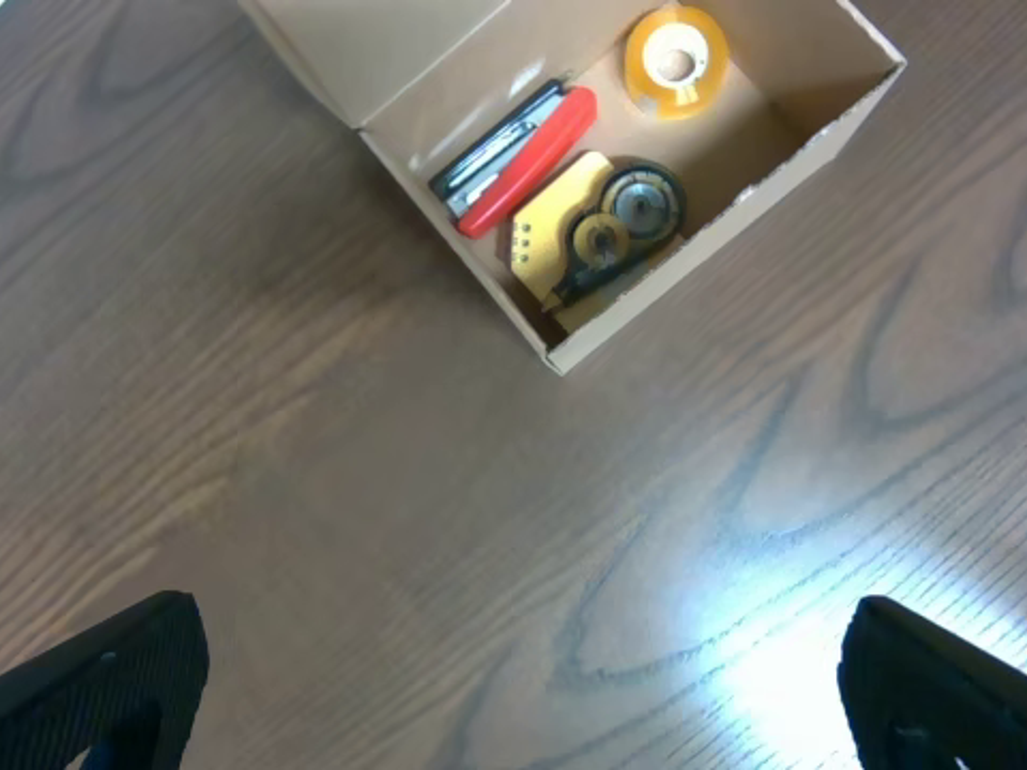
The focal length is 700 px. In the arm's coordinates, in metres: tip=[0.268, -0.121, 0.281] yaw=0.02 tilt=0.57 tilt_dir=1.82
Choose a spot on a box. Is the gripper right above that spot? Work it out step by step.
Box: pixel (418, 67)
Spot straight below the gripper: (589, 501)
Gap right in the picture ~ -0.072 m
Gap up in the picture ~ 0.195 m
Picture right, in the arm's axes = (cos(yaw), sin(yaw)) = (cos(0.02), sin(0.02)) = (1.000, 0.020)
Picture up, in the arm's axes = (-sin(yaw), cos(yaw)) = (-0.020, 1.000)
Move = gap right * picture right + gap up * picture up = -0.072 * (1.000, 0.020) + 0.195 * (-0.020, 1.000) = (-0.076, 0.194) m
Goal = tip + move = (0.268, -0.121) + (-0.076, 0.194) = (0.192, 0.073) m
Length of the move = sqrt((-0.076)**2 + 0.194**2) = 0.208 m
Lined up (within 0.02 m)? 0.208 >= 0.02, so no
